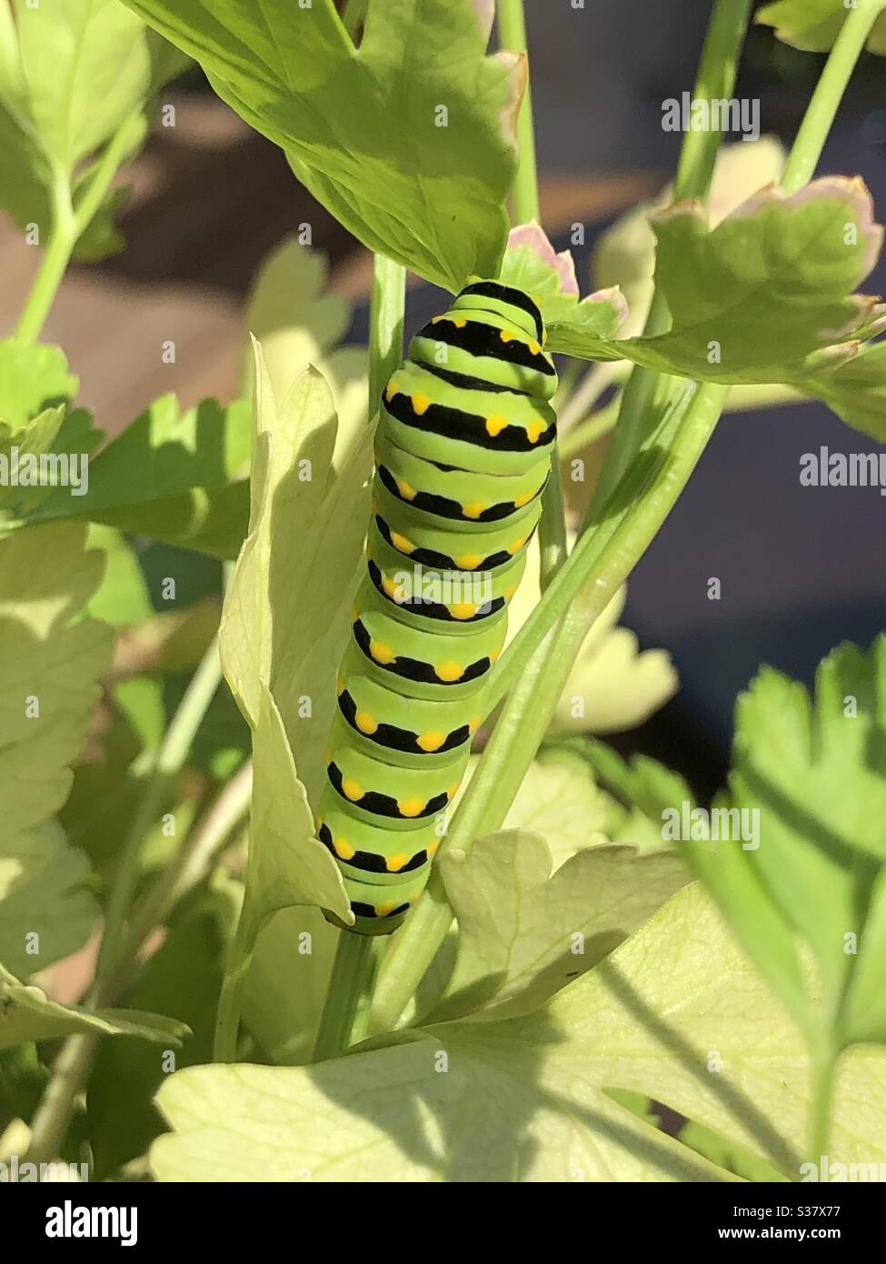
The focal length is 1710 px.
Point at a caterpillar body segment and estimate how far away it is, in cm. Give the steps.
Position in the image: (433, 589)
Endpoints: (363, 933), (500, 285)
Apparent span = √((500 − 363)² + (933 − 285)²) = 662 px
Real span ≈ 4.3 cm
Depth = focal length × real span / apparent span = 1710 × 4.3 / 662 = 11.1 cm
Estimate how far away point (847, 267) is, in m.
0.094
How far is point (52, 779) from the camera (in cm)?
12.5
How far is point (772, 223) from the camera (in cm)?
9.4
